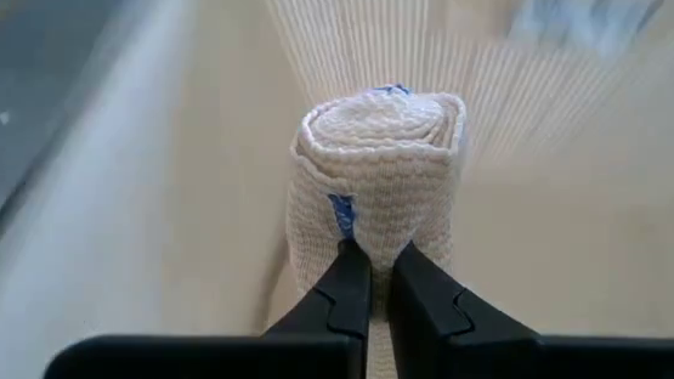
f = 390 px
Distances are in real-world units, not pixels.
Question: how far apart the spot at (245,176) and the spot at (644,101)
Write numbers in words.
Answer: twenty-two centimetres

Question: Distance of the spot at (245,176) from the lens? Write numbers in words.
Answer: twenty-four centimetres

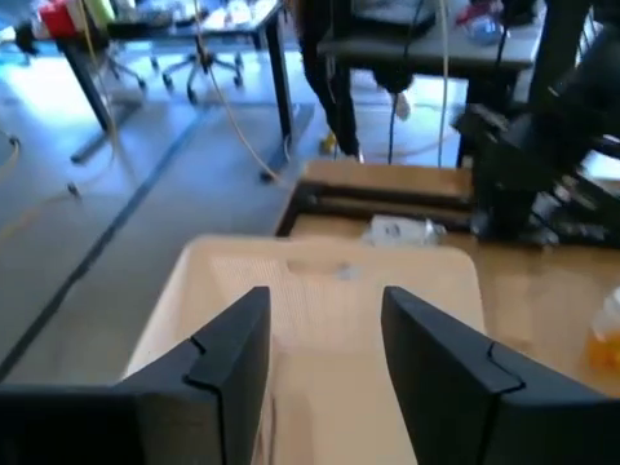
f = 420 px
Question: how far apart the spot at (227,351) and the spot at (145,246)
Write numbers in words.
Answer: two hundred thirty-one centimetres

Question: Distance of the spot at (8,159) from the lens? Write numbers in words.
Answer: three hundred two centimetres

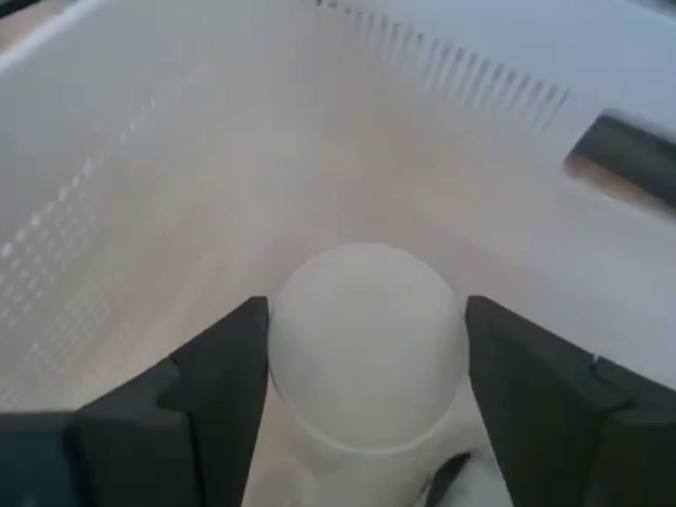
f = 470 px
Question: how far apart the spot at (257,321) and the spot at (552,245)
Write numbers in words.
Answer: thirteen centimetres

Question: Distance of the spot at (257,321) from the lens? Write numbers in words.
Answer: nine centimetres

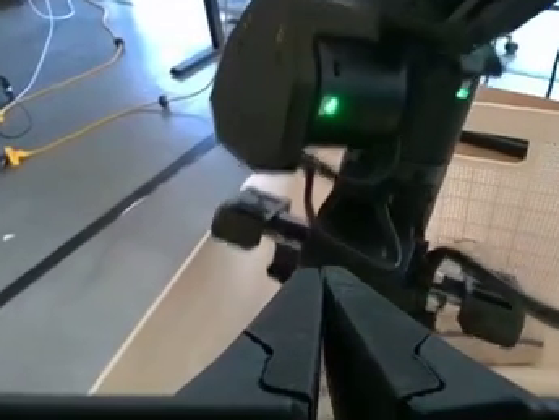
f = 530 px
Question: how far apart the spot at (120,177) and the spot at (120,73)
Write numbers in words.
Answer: one hundred nineteen centimetres

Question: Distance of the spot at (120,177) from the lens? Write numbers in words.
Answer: two hundred forty-eight centimetres

